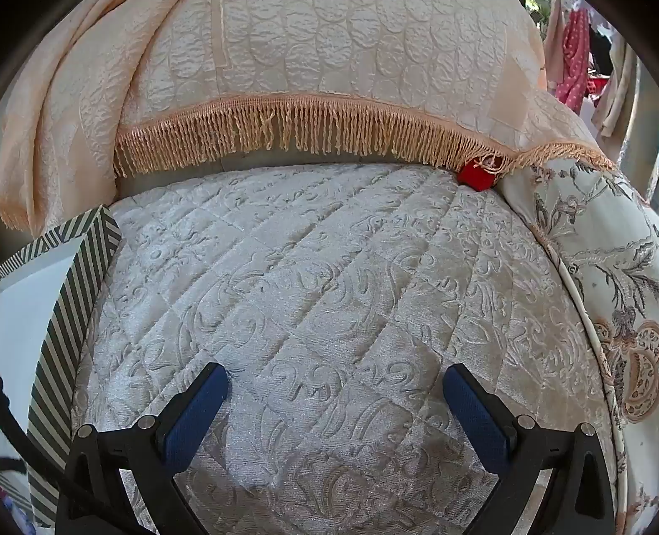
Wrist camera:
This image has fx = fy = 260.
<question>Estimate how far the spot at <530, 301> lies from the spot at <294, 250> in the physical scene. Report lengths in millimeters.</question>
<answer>roughly 146 mm</answer>
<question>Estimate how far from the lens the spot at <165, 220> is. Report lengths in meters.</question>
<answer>roughly 0.161 m</answer>
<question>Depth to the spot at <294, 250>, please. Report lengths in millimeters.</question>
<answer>roughly 137 mm</answer>
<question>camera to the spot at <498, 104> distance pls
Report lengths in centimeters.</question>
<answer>roughly 18.5 cm</answer>
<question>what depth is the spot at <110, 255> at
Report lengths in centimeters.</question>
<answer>roughly 13.6 cm</answer>
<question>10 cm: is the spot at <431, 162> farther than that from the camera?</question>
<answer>yes</answer>
